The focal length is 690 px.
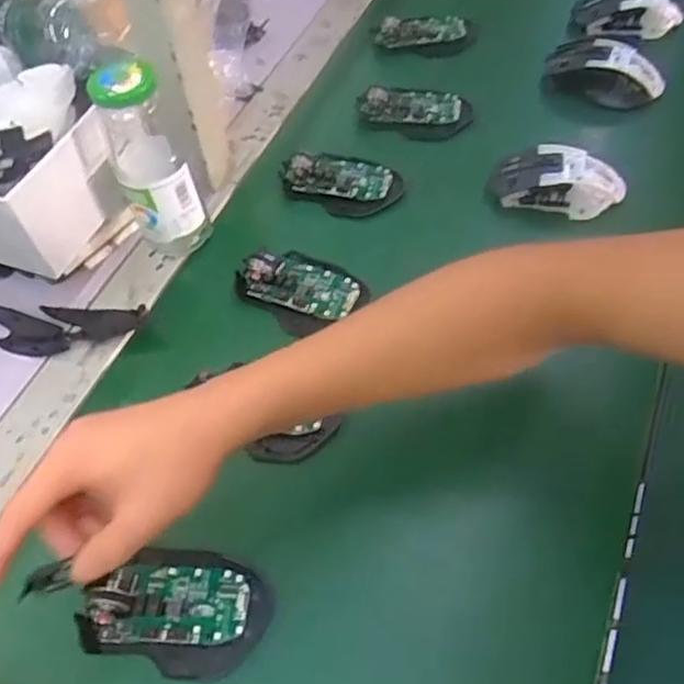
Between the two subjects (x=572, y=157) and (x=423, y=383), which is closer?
(x=423, y=383)

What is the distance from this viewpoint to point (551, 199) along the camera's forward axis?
59.6 cm

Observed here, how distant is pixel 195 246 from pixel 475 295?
316 mm

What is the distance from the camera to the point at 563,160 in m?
0.589

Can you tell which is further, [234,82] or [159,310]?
[234,82]

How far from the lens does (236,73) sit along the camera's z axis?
705 mm

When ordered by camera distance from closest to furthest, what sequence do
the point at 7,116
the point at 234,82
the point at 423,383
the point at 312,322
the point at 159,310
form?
the point at 423,383, the point at 7,116, the point at 312,322, the point at 159,310, the point at 234,82

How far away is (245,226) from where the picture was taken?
672 millimetres

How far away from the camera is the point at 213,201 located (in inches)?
25.65

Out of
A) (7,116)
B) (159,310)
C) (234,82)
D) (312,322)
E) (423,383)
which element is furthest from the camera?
(234,82)

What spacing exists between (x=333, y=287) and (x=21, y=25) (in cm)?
32.5

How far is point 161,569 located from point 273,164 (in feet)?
1.283

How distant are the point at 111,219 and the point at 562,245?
15.38 inches

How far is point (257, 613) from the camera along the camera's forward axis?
432mm

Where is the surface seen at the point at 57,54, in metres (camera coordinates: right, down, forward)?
(-0.227, -0.229, 0.544)

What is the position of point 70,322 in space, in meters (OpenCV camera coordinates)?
(-0.230, -0.017, 0.582)

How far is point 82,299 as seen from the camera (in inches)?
23.48

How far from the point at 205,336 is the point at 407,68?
38.6cm

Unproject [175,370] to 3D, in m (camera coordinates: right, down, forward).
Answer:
(-0.143, 0.024, 0.592)

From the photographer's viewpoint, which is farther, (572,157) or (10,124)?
(572,157)

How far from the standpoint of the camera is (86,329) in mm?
574

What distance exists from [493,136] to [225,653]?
0.527 m

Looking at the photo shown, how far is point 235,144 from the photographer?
26.95 inches
